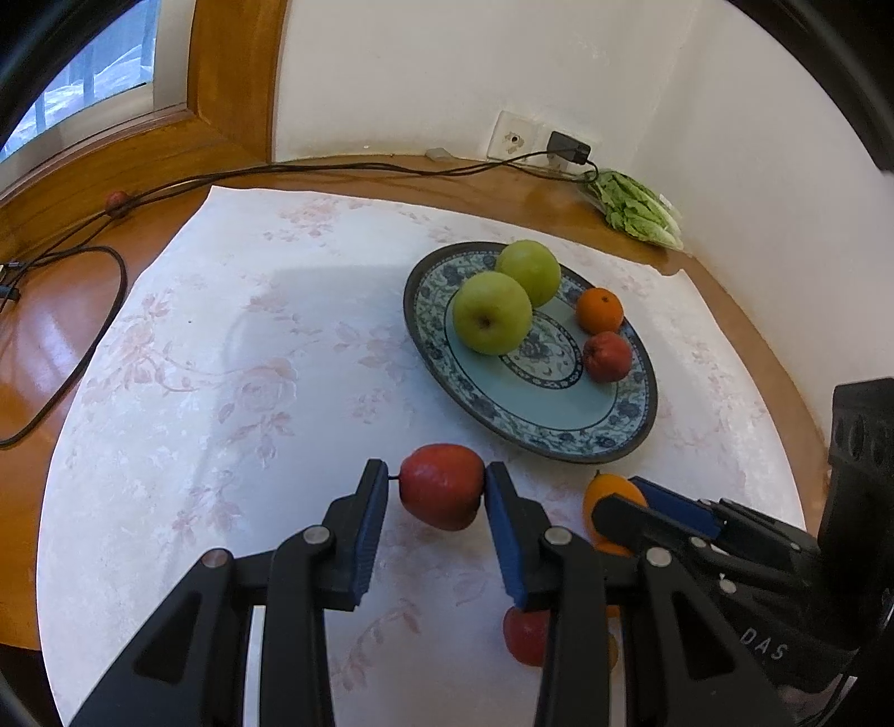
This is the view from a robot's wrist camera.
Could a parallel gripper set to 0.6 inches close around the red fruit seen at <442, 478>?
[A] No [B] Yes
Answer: [A] No
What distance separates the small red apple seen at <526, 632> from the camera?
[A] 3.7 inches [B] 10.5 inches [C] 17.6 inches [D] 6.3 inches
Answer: [A] 3.7 inches
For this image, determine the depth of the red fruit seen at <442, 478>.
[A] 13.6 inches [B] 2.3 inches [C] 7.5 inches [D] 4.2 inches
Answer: [D] 4.2 inches
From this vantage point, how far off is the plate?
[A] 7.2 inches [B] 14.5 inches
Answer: [A] 7.2 inches
